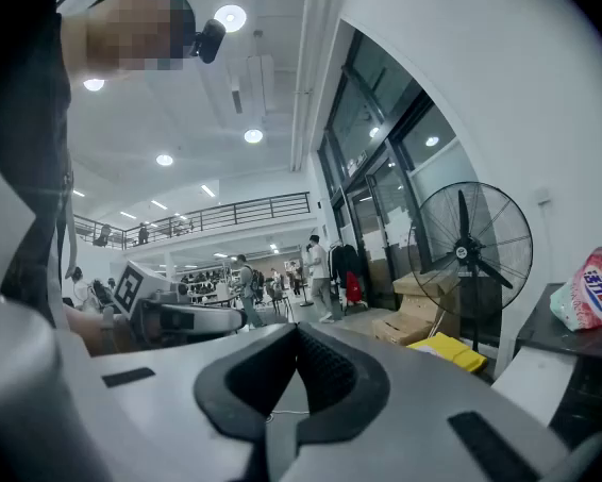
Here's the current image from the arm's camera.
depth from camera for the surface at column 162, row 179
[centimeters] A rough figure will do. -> roughly 430 cm
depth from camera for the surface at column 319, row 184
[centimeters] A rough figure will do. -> roughly 424 cm
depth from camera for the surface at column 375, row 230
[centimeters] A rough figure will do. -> roughly 256 cm
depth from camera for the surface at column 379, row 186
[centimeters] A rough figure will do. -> roughly 234 cm
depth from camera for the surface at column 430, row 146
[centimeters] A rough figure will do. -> roughly 132 cm
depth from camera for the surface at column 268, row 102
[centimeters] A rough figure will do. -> roughly 304 cm
